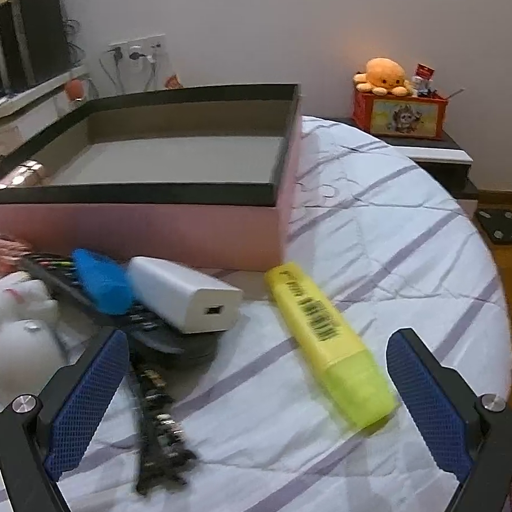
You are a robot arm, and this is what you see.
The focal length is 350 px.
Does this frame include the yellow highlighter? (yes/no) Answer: Yes
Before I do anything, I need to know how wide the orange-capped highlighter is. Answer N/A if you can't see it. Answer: N/A
